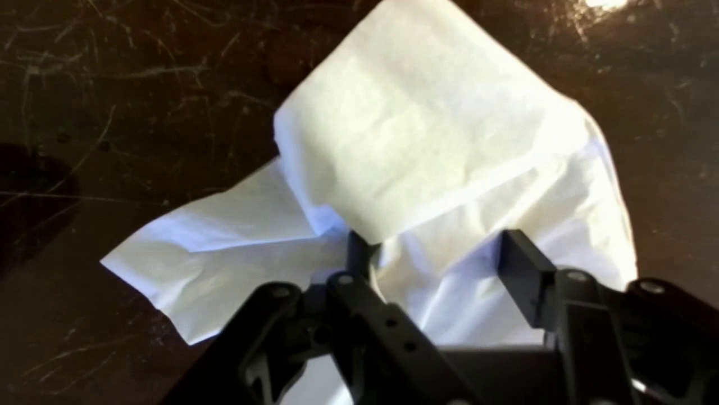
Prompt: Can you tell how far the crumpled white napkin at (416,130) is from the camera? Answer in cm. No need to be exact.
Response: 15 centimeters

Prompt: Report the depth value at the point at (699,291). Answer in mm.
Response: 178 millimeters

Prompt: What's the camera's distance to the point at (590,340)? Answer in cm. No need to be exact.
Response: 9 centimeters

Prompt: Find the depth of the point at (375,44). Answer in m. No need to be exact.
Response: 0.15 meters

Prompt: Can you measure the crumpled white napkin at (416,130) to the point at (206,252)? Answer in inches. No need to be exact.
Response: 4 inches

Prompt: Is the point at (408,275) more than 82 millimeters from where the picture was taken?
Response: yes

